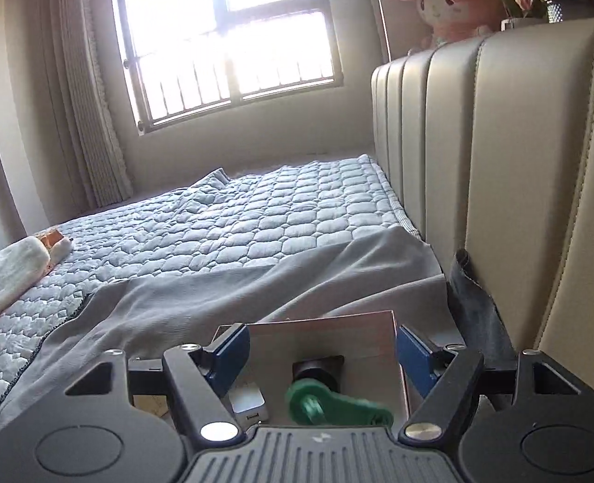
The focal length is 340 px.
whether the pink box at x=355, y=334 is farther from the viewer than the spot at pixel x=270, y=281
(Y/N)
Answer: N
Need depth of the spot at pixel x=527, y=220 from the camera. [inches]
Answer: I'd say 8.7 in.
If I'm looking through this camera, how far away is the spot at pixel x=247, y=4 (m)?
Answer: Somewhere near 1.794 m.
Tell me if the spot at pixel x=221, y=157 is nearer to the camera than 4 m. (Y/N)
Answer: Y
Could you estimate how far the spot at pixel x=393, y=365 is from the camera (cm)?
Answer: Somewhere near 35.1 cm.
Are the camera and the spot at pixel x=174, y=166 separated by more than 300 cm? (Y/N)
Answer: N
